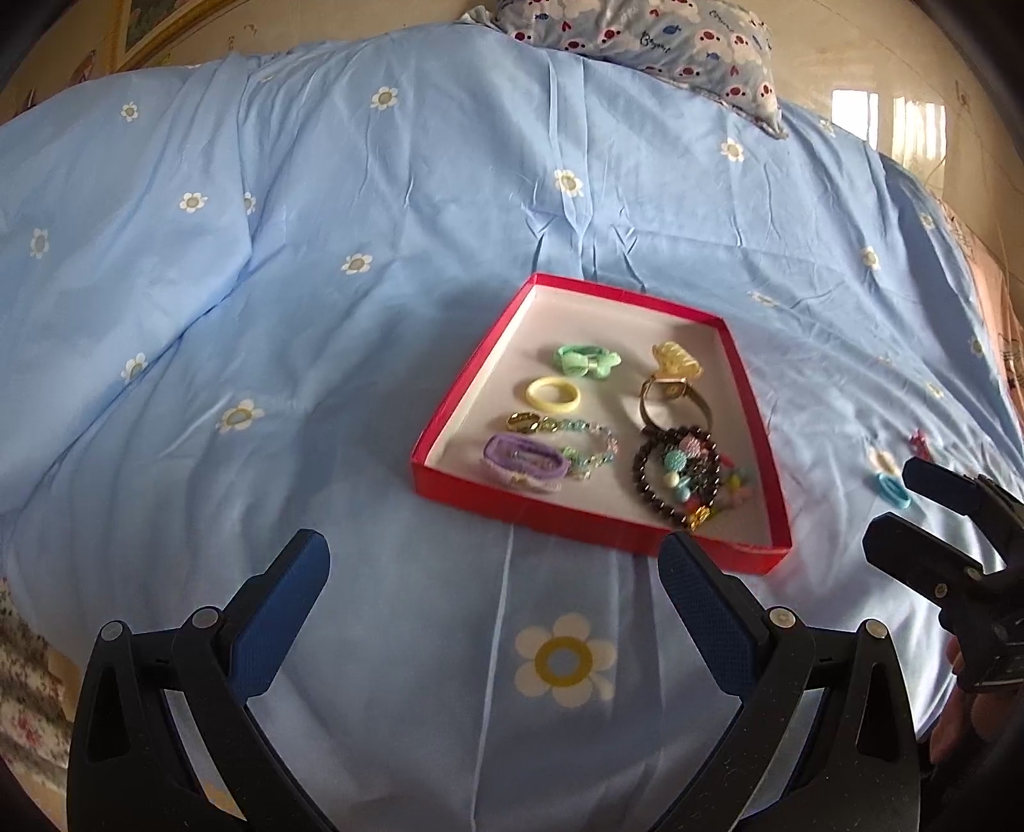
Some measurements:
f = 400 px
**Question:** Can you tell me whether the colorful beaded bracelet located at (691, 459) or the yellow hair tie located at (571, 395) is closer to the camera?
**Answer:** colorful beaded bracelet

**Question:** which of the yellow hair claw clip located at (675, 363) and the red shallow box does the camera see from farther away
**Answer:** red shallow box

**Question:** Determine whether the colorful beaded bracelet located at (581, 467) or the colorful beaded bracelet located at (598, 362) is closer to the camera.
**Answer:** colorful beaded bracelet located at (581, 467)

